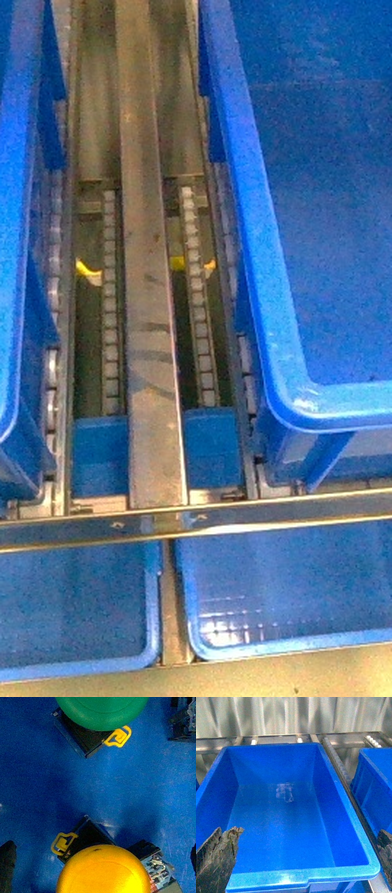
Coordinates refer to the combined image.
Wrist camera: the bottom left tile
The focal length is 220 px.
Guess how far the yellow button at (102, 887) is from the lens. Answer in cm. about 8.2 centimeters
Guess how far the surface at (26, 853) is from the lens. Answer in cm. about 15.1 centimeters
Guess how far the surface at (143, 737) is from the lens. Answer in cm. about 16.6 centimeters
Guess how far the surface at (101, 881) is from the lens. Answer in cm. about 8.2 centimeters
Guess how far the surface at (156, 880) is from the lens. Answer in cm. about 13.8 centimeters
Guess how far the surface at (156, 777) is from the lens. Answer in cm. about 16.8 centimeters
